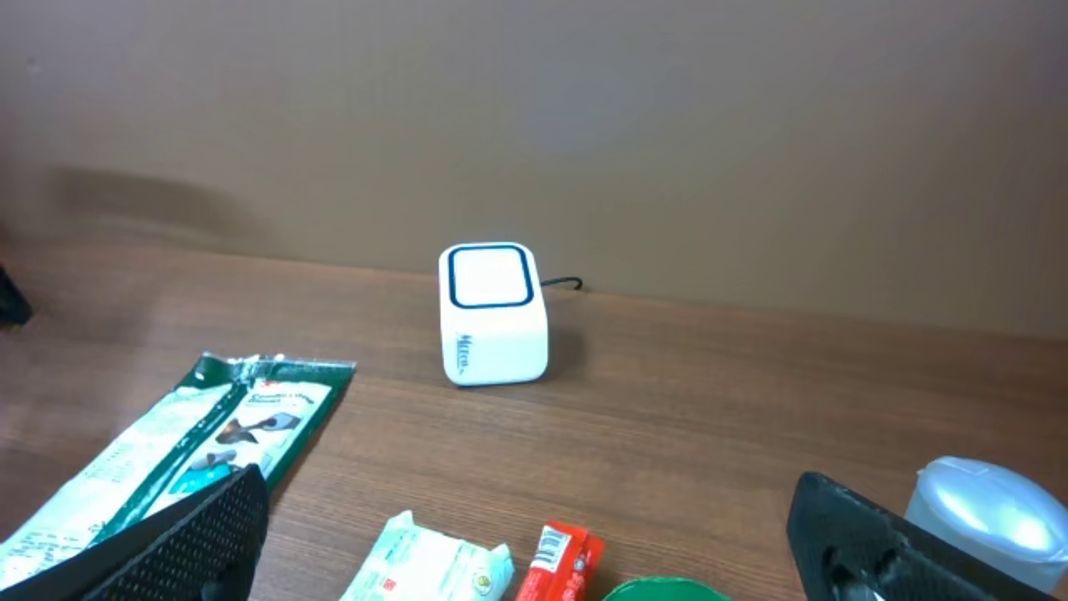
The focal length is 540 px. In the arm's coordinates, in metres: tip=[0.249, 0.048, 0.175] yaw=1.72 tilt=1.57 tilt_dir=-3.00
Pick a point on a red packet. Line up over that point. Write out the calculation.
Red packet: at (569, 551)
Where the gripper would land: below the picture
Offset right in the picture ≈ 0.022 m
Offset up in the picture ≈ 0.122 m
Picture right, in the arm's axes = (cos(yaw), sin(yaw)) = (cos(1.72), sin(1.72)) = (-0.149, 0.989)
Picture up, in the arm's axes = (-sin(yaw), cos(yaw)) = (-0.989, -0.149)
Move = offset right × picture right + offset up × picture up = 0.022 × (-0.149, 0.989) + 0.122 × (-0.989, -0.149) = (-0.124, 0.004) m
Target = tip + move = (0.249, 0.048) + (-0.124, 0.004) = (0.125, 0.052) m
Length of the move = √((-0.124)² + 0.004²) = 0.124 m
Already lined up (within 0.02 m)? 0.124 ≥ 0.02, so no
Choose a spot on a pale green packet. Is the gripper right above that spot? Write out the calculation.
Pale green packet: at (424, 566)
Where the gripper would land: below the picture
Offset right in the picture ≈ -0.050 m
Offset up in the picture ≈ 0.114 m
Picture right, in the arm's axes = (cos(yaw), sin(yaw)) = (cos(1.72), sin(1.72)) = (-0.149, 0.989)
Picture up, in the arm's axes = (-sin(yaw), cos(yaw)) = (-0.989, -0.149)
Move = offset right × picture right + offset up × picture up = -0.050 × (-0.149, 0.989) + 0.114 × (-0.989, -0.149) = (-0.105, -0.066) m
Target = tip + move = (0.249, 0.048) + (-0.105, -0.066) = (0.144, -0.018) m
Length of the move = √((-0.105)² + (-0.066)²) = 0.124 m
Lined up (within 0.02 m)? 0.124 ≥ 0.02, so no
